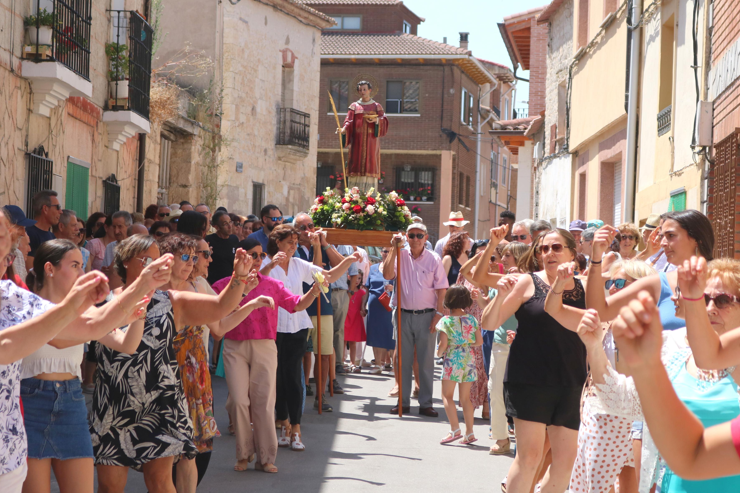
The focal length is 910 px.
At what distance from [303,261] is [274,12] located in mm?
20031

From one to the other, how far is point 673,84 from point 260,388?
757 cm

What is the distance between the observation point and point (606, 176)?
15.9 m

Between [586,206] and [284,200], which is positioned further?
[284,200]

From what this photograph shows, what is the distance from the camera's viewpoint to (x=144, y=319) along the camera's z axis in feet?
14.3

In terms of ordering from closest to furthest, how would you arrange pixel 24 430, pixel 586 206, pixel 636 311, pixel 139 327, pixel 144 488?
pixel 636 311 → pixel 24 430 → pixel 139 327 → pixel 144 488 → pixel 586 206

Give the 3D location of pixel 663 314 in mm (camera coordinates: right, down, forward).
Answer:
(1525, 355, 4732)

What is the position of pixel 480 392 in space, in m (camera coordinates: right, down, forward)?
(1.11, 1.46, 9.10)

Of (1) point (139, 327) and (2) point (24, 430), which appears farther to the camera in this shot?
(1) point (139, 327)

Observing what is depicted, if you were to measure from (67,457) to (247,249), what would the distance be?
10.7 feet

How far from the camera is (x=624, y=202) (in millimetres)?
13843

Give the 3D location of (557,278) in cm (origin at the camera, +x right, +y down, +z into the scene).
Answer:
(95, 16, 459)

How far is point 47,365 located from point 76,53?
27.0 feet

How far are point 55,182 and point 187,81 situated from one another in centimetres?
1039

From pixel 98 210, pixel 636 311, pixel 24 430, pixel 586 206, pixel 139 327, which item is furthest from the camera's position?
pixel 586 206

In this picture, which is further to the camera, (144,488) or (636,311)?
(144,488)

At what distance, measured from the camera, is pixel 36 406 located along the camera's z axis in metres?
3.95

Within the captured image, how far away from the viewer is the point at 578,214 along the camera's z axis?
18150mm

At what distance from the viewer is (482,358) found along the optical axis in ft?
29.0

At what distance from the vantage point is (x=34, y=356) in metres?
3.98

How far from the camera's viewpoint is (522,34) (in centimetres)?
2538

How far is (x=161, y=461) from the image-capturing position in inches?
182

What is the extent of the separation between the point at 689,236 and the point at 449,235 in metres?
6.52
